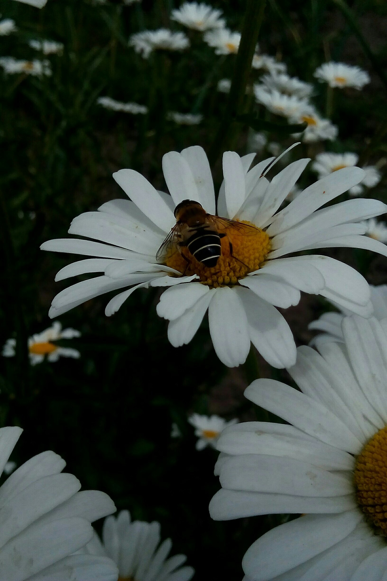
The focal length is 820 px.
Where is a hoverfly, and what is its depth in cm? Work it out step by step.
Location: (200, 233)
Endpoints: (167, 234), (256, 232)
Apparent span = sqrt((256 - 167)^2 + (234 - 232)^2) = 89 px
Actual span: about 1.6 cm
Depth = focal length * actual span / apparent span = 820 * 1.6 / 89 = 14.7 cm
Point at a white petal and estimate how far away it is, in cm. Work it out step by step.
Location: (273, 505)
Endpoints: (209, 505), (354, 504)
Apparent span = sqrt((354 - 209)^2 + (505 - 504)^2) = 145 px
Actual span: about 2.0 cm
Depth = focal length * actual span / apparent span = 820 * 2.0 / 145 = 11.3 cm
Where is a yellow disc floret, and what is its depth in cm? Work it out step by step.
Location: (227, 263)
Endpoints: (166, 265), (270, 244)
Apparent span = sqrt((270 - 166)^2 + (265 - 244)^2) = 106 px
Actual span: about 1.8 cm
Depth = focal length * actual span / apparent span = 820 * 1.8 / 106 = 13.9 cm
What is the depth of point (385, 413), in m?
0.128
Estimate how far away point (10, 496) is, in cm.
12.2
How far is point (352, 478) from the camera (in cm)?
12.2
